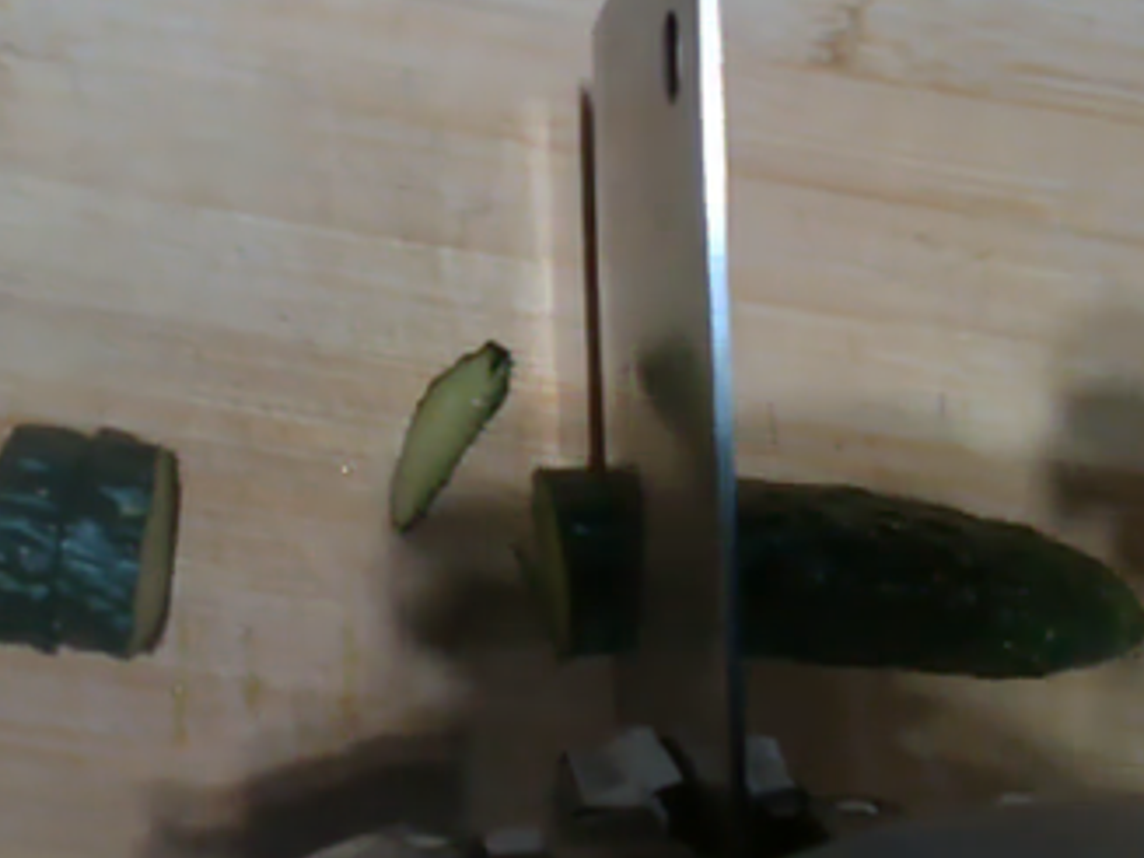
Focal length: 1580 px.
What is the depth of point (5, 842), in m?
0.277
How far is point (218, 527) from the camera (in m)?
0.273
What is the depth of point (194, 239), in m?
0.269
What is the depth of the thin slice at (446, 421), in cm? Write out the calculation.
True size ≈ 3.4 cm
Edge pixels: (388, 505), (499, 347)
Size in the image = √((499 − 388)² + (505 − 347)²) = 193 px
Distance = focal length × true size ÷ size in the image = 1580 × 3.4 ÷ 193 = 27.8 cm
